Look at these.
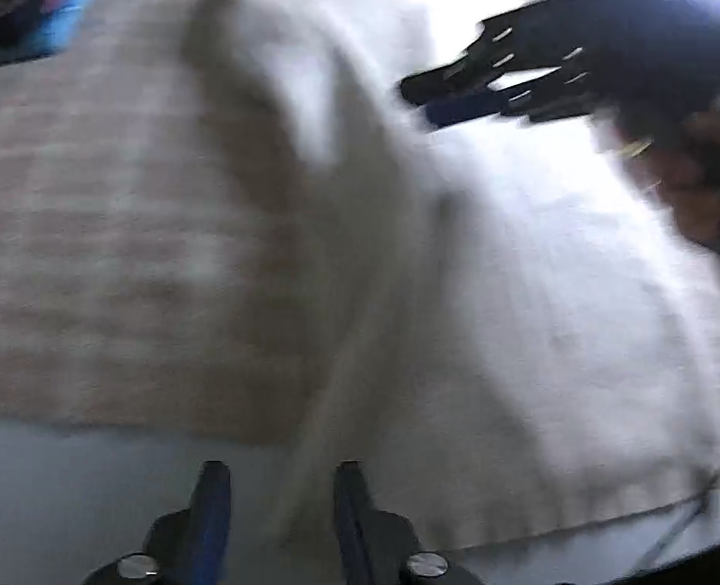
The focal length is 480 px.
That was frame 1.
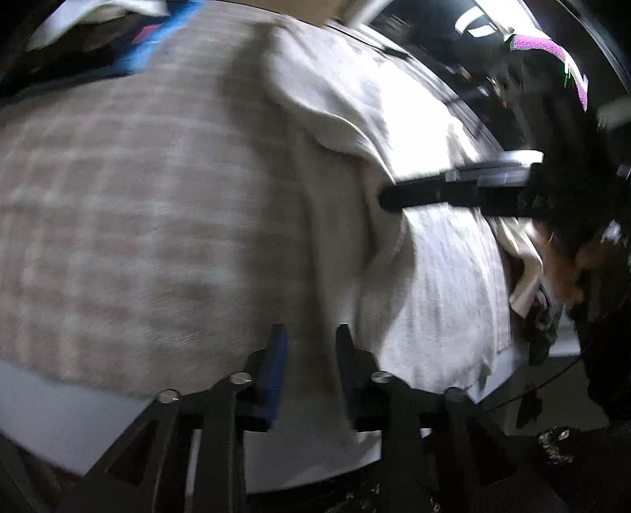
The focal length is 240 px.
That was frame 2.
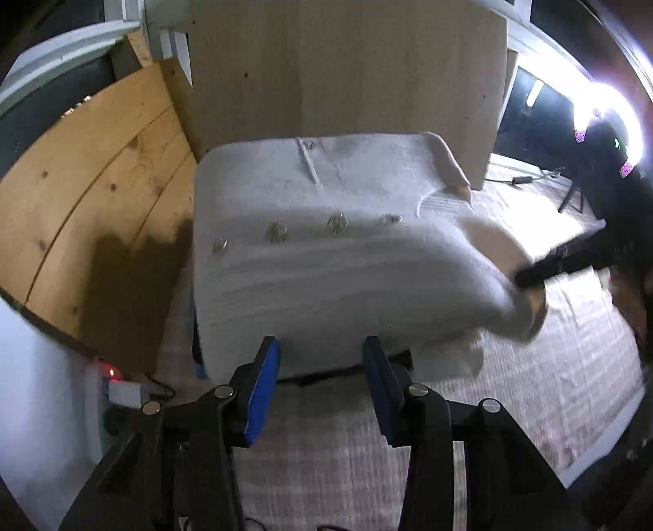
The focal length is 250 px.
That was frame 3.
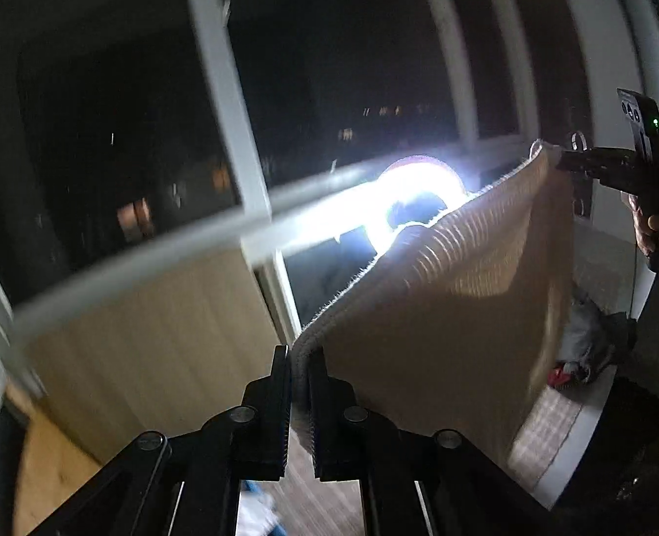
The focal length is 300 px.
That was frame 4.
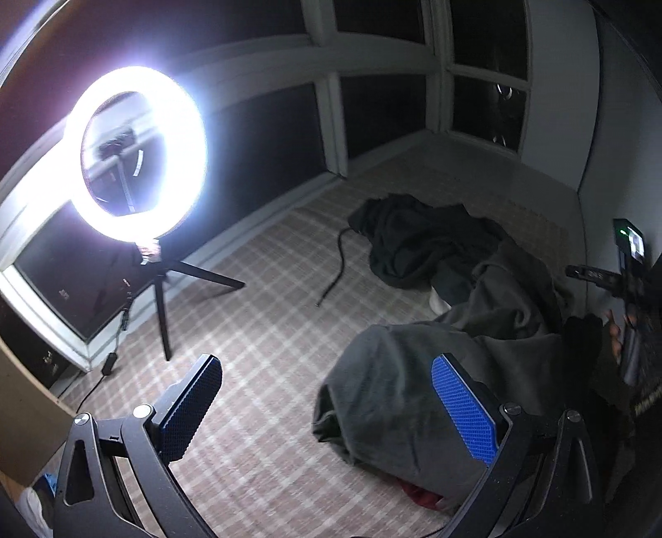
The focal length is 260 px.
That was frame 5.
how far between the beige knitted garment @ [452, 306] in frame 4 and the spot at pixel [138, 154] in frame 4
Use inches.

around 23.9 in

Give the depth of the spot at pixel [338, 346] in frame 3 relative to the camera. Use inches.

around 5.0 in

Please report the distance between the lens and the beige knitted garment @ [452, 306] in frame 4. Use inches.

around 5.3 in

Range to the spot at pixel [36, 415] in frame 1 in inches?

around 5.8 in

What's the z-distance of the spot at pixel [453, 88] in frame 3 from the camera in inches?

around 11.1 in

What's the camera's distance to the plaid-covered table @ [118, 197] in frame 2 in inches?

around 5.1 in

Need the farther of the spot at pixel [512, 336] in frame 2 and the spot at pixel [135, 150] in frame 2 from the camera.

the spot at pixel [512, 336] in frame 2

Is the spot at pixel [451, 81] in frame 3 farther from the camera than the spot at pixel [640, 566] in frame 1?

yes

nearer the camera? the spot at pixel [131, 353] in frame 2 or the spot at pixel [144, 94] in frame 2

the spot at pixel [131, 353] in frame 2

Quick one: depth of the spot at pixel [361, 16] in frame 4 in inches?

around 23.6 in

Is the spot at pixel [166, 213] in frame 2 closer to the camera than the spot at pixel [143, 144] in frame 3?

yes

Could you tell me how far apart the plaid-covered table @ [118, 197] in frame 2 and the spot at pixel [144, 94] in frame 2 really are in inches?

around 4.7 in

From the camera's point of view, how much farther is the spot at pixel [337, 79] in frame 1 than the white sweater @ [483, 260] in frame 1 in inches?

around 1.5 in

